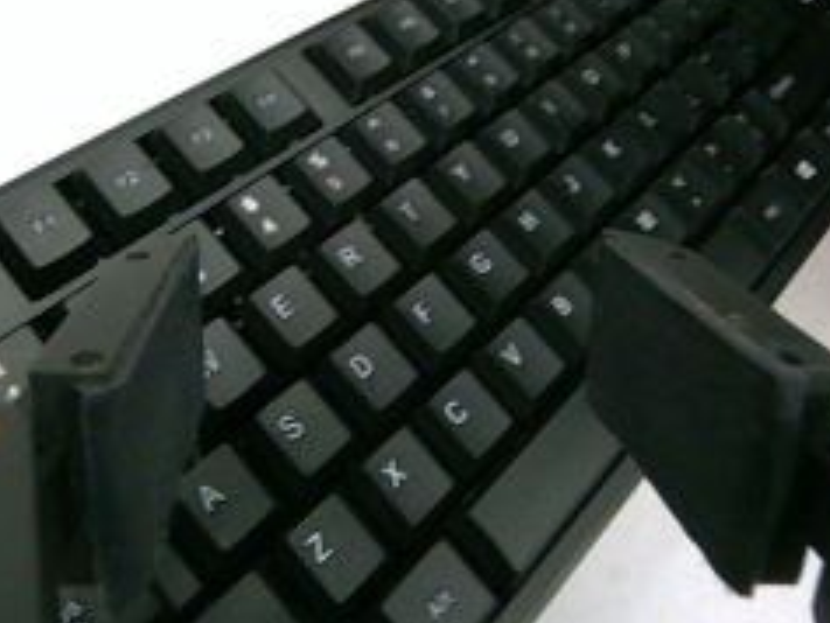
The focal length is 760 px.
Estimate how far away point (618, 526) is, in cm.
16.9
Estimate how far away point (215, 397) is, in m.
0.137
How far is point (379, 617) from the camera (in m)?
0.129
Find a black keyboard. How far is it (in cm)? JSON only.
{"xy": [611, 75], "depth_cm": 21.0}
